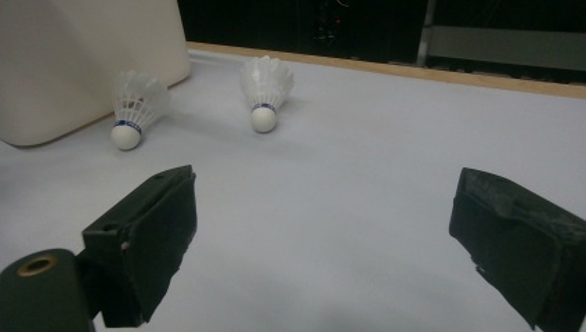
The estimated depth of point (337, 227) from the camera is 20.9 cm.
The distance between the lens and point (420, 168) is 25.4 cm.
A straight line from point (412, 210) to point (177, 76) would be 36.2 cm long.
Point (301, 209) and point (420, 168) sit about 11.0 cm from each other.
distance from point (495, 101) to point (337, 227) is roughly 26.5 cm
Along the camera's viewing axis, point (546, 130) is 28.5 cm out.
